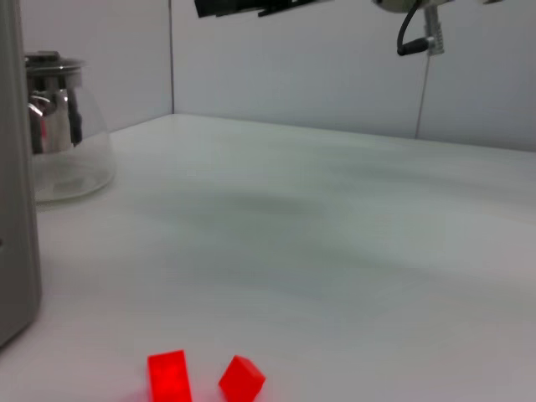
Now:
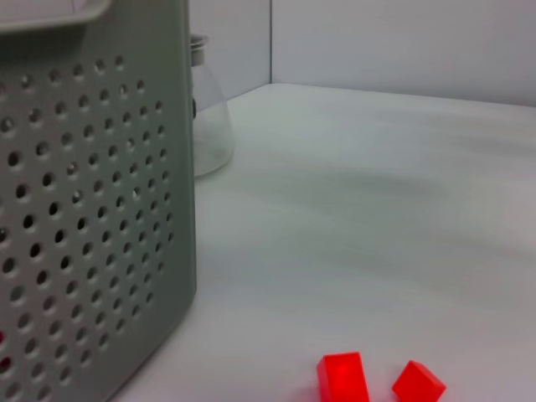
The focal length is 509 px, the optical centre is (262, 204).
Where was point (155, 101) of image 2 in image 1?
out of view
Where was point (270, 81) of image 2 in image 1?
[172, 112]
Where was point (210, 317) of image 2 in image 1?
[55, 330]
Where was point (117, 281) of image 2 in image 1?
out of view
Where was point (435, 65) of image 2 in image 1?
[323, 101]
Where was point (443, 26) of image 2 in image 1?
[328, 65]
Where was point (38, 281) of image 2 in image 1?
out of view
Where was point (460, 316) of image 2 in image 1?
[300, 319]
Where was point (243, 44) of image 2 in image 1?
[140, 74]
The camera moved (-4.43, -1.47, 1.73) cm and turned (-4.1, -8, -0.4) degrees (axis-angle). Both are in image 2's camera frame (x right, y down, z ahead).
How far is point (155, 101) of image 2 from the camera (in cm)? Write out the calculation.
In image 1: out of view, so can't triangulate
Depth by eye ≈ 20.6 cm
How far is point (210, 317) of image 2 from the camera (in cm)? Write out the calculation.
In image 1: (55, 330)
Lens distortion: small
With the camera's turn undone = (55, 330) rotated by (4.1, 8, 0.4) degrees = (136, 286)
Disparity in x = 136 − 210 = -74 px
Pixels from centre = 136 − 262 = -126 px
Depth = (focal length × move right − pixels from centre × move ahead) / disparity = (509 × (-4.43) − (-126) × 1.73) / (-74) = (-2254.87 − (-217.98)) / (-74) = -2036.89 / (-74) = 27.5 cm
